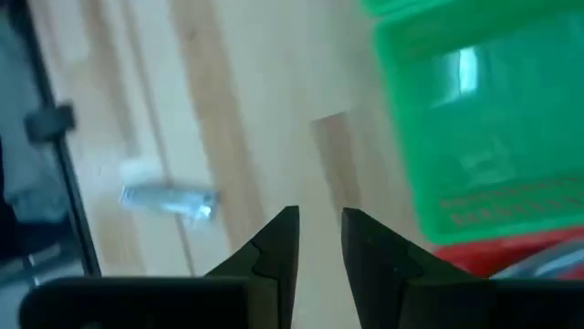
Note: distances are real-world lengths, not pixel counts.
Determine the distance from the point at (x=521, y=145) to the point at (x=372, y=249). Use a full sentence. Answer: The distance separating the point at (x=521, y=145) and the point at (x=372, y=249) is roughly 158 mm.
Determine the distance from the point at (x=440, y=238) to the point at (x=474, y=179). Use a full sentence. Answer: The distance separating the point at (x=440, y=238) and the point at (x=474, y=179) is roughly 66 mm.
Determine the distance from the point at (x=370, y=119) to the point at (x=317, y=227). Use a full sentence. Answer: The distance separating the point at (x=370, y=119) and the point at (x=317, y=227) is roughly 85 mm.
Looking at this photo, what's the depth of the point at (x=521, y=145)? Use a full sentence. Answer: The camera is separated from the point at (x=521, y=145) by 175 mm.
Camera-to-point at (x=372, y=249) range? Use a full sentence. Answer: The point at (x=372, y=249) lies at roughly 74 mm from the camera.
